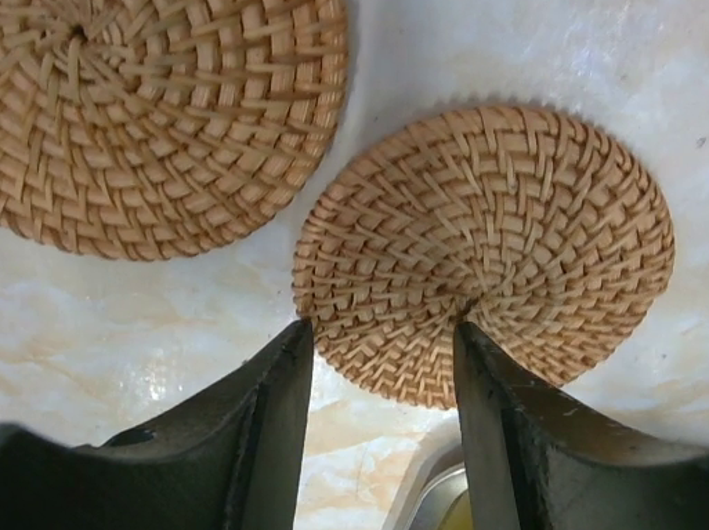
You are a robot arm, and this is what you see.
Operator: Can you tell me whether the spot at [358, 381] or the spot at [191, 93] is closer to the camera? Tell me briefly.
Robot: Should be the spot at [191, 93].
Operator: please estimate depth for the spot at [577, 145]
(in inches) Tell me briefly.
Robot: Maybe 4.5 inches.
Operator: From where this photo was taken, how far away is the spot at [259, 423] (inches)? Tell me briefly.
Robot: 3.6 inches from the camera.
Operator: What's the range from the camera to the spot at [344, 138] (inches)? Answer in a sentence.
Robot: The spot at [344, 138] sits about 4.9 inches away.
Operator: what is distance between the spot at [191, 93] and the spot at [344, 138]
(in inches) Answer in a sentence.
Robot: My estimate is 1.4 inches.
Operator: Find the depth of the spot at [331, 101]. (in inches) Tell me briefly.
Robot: Looks like 4.5 inches.
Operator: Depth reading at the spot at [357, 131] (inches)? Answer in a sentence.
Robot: That's 4.9 inches.
